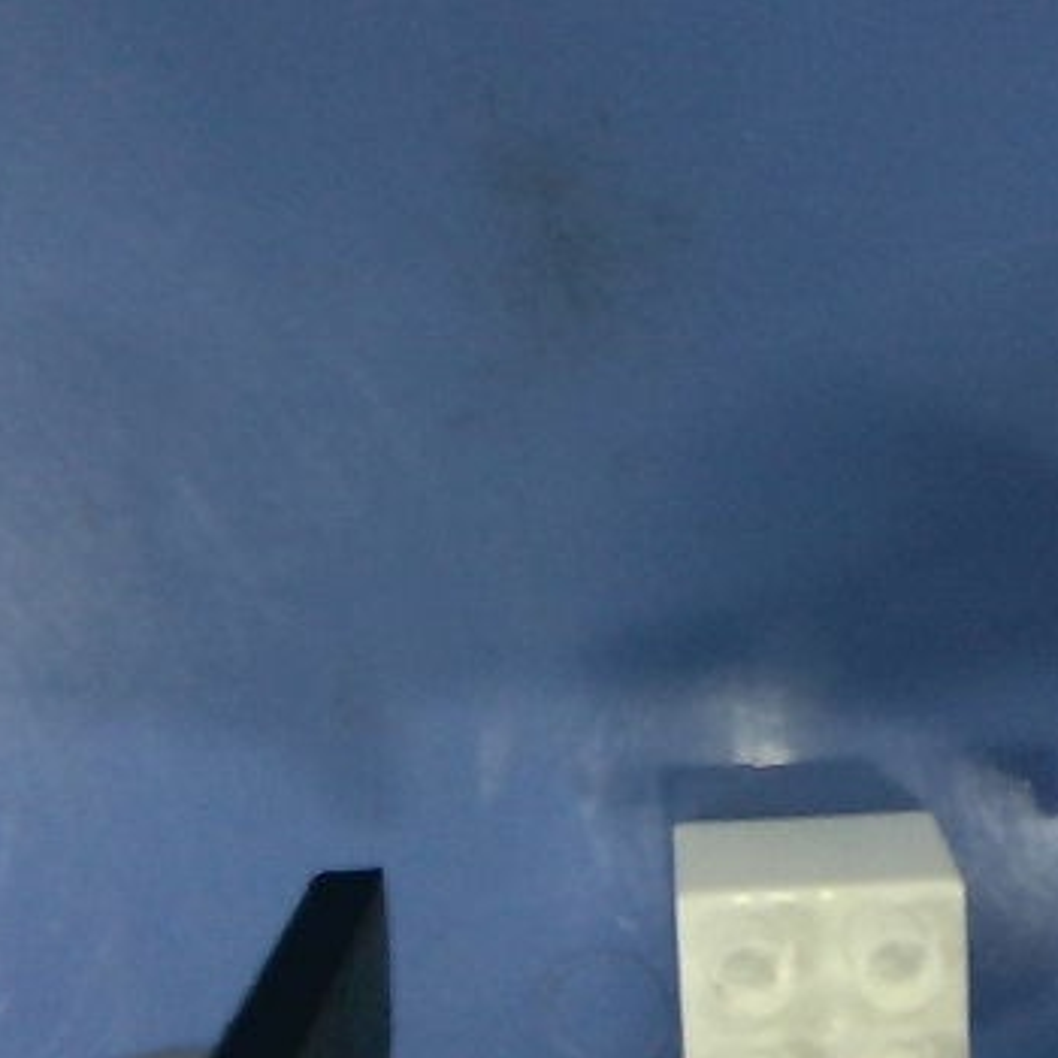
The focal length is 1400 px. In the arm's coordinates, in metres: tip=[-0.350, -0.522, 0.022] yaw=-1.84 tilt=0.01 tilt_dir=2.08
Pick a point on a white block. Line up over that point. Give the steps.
White block: at (823, 926)
Going straight down, the gripper lands at: (808, 889)
Error right in the image: about 0.002 m
Error up in the image: about -0.004 m
Image right, in the arm's axes = (cos(yaw), sin(yaw)) = (cos(-1.84), sin(-1.84)) = (-0.266, -0.964)
Image up, in the arm's axes = (-sin(yaw), cos(yaw)) = (0.964, -0.266)
Move = error right * image right + error up * image up = 0.002 * (-0.266, -0.964) + (-0.004) * (0.964, -0.266) = (-0.004, -0.001) m
New position = tip + move = (-0.350, -0.522) + (-0.004, -0.001) = (-0.354, -0.523) m
Distance to move = sqrt((-0.004)^2 + (-0.001)^2) = 0.004 m
Lined up already (within 0.02 m)? 0.004 < 0.02, so yes
